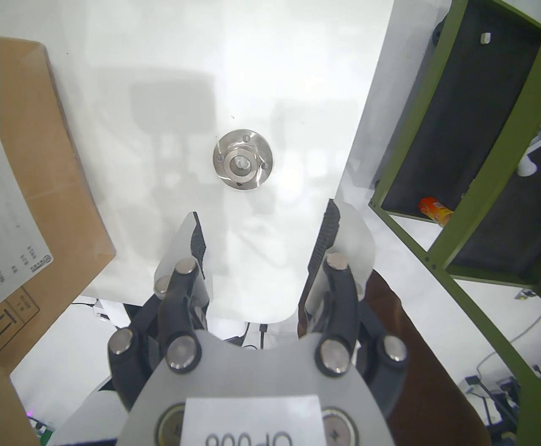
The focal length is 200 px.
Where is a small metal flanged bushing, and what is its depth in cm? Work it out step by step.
Pixel: (243, 155)
Endpoints: (243, 129), (243, 189)
Size in the image = 189 - 129 = 60 px
True size ≈ 5.4 cm
Depth = focal length · true size / size in the image = 200 · 5.4 / 60 = 18.0 cm
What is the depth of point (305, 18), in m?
0.138
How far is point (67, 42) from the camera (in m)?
0.150
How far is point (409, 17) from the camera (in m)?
0.552
